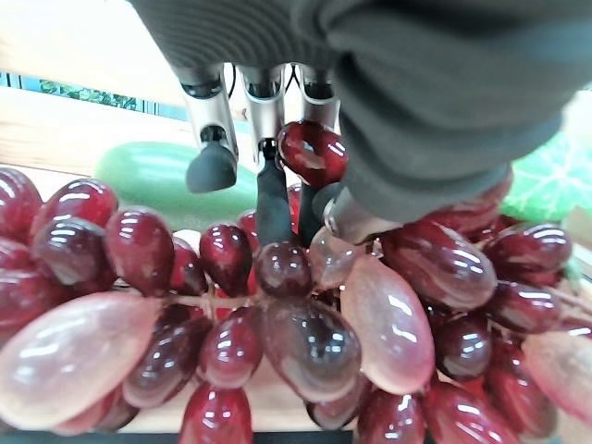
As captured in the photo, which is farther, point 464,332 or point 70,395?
point 464,332

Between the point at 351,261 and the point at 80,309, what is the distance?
0.09 meters

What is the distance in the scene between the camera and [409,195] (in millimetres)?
67

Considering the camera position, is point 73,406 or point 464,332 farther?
point 464,332

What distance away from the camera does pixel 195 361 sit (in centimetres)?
9.9

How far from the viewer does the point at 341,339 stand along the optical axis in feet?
0.26

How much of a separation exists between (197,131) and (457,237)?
0.12 meters

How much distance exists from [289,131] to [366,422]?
0.12 metres

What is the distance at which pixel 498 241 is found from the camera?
116 millimetres

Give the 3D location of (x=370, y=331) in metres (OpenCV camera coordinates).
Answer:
(0.022, 0.030, 0.092)

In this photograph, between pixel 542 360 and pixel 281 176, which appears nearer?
pixel 542 360

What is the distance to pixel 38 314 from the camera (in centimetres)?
8.7

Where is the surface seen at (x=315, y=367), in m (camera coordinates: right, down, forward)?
(0.003, 0.034, 0.075)

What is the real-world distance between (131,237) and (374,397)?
9.9cm

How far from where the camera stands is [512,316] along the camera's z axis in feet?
0.34

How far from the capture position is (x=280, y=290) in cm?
9.2

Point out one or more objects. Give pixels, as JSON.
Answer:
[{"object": "grapes", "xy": [305, 343]}, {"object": "green fruit", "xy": [158, 170]}]

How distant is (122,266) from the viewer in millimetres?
94
